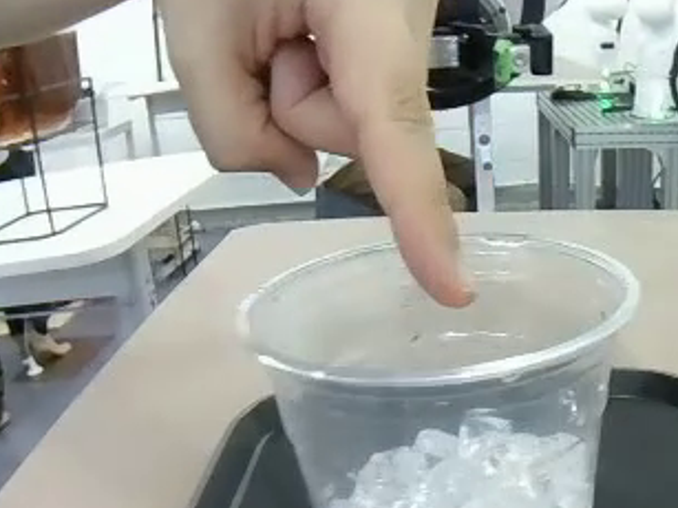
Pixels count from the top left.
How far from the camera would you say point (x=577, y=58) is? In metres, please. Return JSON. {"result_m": 2.969}
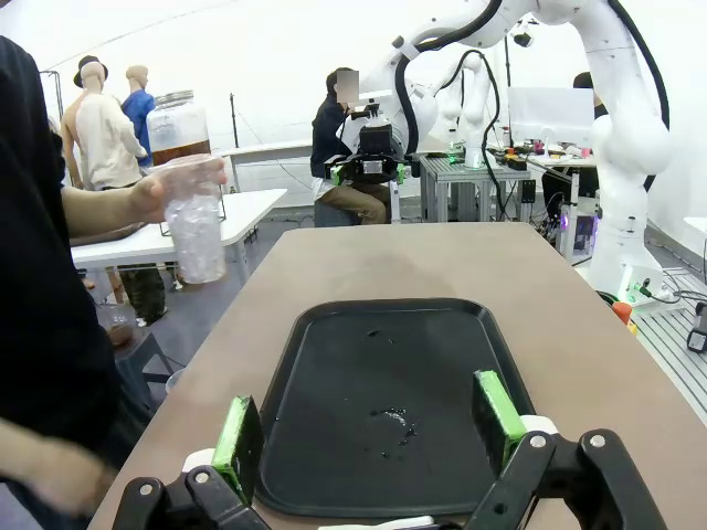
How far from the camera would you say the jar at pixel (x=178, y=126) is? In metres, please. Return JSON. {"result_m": 0.864}
